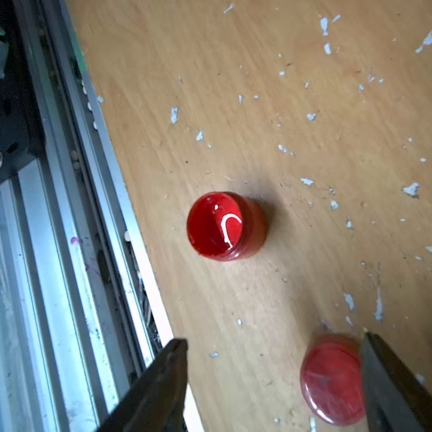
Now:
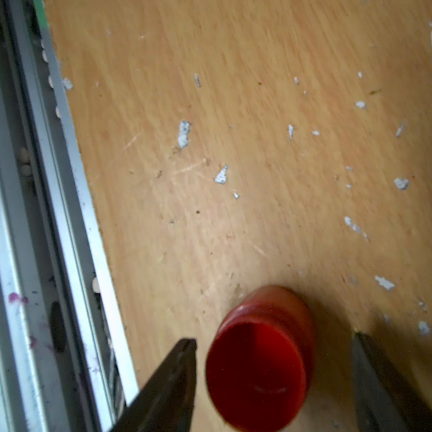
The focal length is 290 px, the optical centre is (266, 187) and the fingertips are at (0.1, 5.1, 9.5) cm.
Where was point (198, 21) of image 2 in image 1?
[178, 44]
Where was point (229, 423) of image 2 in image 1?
[202, 254]
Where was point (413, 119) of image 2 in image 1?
[314, 76]
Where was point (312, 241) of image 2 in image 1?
[259, 165]
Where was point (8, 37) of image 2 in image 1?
[60, 82]
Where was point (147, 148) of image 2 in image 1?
[152, 128]
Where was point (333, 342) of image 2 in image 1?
[278, 226]
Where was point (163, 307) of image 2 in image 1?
[169, 227]
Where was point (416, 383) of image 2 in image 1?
[332, 241]
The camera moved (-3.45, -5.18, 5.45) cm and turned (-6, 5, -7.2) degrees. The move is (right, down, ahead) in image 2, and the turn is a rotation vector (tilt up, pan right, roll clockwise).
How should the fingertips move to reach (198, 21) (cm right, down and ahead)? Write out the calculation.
Same point in image 1: (178, 44)
Lens distortion: small, but non-square pixels can throw off triangulation
Depth ≈ 13.4 cm
Right of the camera ≈ -3.1 cm
Down from the camera ≈ -7.1 cm
From the fingertips = (right, down, depth) - fingertips = (-3.1, -7.1, 13.4) - (0.1, 5.1, 9.5) = (-3.2, -12.2, 3.9) cm
Would the fingertips close on that exact spot? no
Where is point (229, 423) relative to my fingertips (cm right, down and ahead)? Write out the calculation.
Same point in image 1: (202, 254)
Lens distortion: small
Without the rotation = (202, 254) rotated by (6, -5, 7.2) degrees = (170, 214)
Disparity in y = 214 - 423 = -209 px
Pixels from centre = 214 - 187 = 27 px
Depth = (focal length * move down - pixels from centre * move ahead) / disparity = (290 * (-5.18) - 27 * 5.45) / (-209) = (-1502.2 - 147.15) / (-209) = -1649.35 / (-209) = 7.9 cm
Right of the camera ≈ -1.0 cm
Down from the camera ≈ 6.0 cm
From the fingertips = (right, down, depth) - fingertips = (-1.0, 6.0, 7.9) - (0.1, 5.1, 9.5) = (-1.1, 0.9, -1.6) cm
Would the fingertips close on that exact spot? yes
